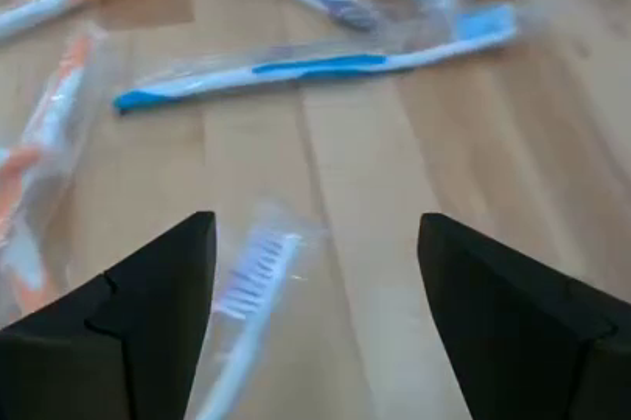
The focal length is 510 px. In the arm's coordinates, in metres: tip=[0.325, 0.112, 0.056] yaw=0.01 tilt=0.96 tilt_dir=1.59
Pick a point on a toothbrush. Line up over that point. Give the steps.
Toothbrush: pixel (485, 27)
Where the gripper would land: (303, 323)
Offset right in the image ≈ 0.086 m
Offset up in the image ≈ 0.129 m
Image right, in the arm's axes = (cos(yaw), sin(yaw)) = (cos(0.01), sin(0.01)) = (1.000, 0.010)
Image up, in the arm's axes = (-sin(yaw), cos(yaw)) = (-0.010, 1.000)
Move = offset right × image right + offset up × image up = 0.086 × (1.000, 0.010) + 0.129 × (-0.010, 1.000) = (0.085, 0.130) m
New position = tip + move = (0.325, 0.112) + (0.085, 0.130) = (0.410, 0.242) m
Distance to move = √(0.085² + 0.130²) = 0.155 m
Lined up to begin with (within 0.02 m)? 0.155 ≥ 0.02, so no
